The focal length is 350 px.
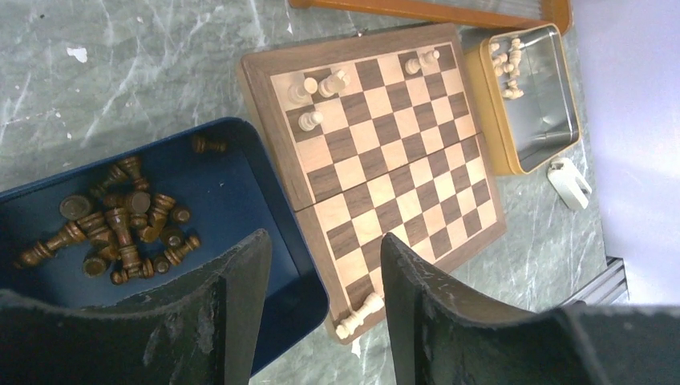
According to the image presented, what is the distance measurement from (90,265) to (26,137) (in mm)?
101

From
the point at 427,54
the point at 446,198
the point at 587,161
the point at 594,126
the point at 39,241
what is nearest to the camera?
the point at 39,241

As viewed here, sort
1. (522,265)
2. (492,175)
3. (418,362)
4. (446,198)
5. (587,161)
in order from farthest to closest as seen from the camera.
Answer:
(587,161)
(522,265)
(492,175)
(446,198)
(418,362)

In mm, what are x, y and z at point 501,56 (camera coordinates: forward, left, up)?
(492, -233, 198)

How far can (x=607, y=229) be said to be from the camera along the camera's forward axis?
73.1 cm

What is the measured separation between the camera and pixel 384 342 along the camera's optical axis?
1.303ft

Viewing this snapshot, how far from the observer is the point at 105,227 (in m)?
0.25

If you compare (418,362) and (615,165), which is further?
(615,165)

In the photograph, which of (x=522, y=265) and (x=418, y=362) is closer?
(x=418, y=362)

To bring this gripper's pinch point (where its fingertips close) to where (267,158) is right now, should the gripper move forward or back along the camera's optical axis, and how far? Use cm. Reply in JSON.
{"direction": "forward", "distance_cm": 12.5}

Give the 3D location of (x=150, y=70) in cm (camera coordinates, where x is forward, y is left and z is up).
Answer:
(28.1, 15.4, 10.1)

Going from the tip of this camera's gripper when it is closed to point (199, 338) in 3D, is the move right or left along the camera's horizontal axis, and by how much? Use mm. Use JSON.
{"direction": "left", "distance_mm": 23}

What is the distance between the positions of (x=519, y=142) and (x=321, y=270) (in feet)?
1.30

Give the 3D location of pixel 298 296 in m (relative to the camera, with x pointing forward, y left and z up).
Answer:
(0.333, 0.039, -0.098)

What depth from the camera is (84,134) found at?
0.26 metres

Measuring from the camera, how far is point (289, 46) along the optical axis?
34.4 centimetres

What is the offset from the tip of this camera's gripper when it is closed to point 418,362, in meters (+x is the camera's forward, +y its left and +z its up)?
(-0.073, -0.024, -0.020)

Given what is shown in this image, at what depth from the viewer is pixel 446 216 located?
0.42 metres

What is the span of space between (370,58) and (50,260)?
0.33m

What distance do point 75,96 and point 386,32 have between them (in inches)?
11.68

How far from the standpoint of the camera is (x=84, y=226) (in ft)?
0.79

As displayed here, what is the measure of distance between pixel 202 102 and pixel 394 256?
256mm

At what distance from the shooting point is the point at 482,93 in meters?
0.44

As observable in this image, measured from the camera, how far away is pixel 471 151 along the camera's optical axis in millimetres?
444

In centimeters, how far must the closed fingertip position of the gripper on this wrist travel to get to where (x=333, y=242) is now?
18.9

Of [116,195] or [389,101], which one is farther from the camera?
[389,101]

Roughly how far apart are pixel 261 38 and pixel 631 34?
0.69 metres
